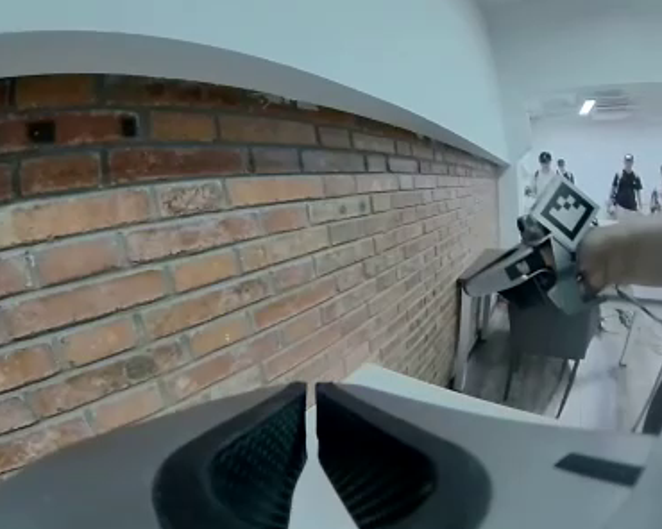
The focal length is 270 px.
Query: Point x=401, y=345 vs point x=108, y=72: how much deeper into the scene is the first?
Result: Looks like 75.2 centimetres.
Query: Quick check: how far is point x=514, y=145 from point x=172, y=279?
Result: About 310.2 centimetres, straight-line.
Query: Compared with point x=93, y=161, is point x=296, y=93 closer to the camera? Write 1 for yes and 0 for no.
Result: 0
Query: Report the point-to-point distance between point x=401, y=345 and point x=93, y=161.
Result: Roughly 101.1 centimetres.
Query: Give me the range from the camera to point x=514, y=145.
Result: It's 233.5 centimetres away.
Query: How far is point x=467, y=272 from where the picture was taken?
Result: Its depth is about 151.3 centimetres.
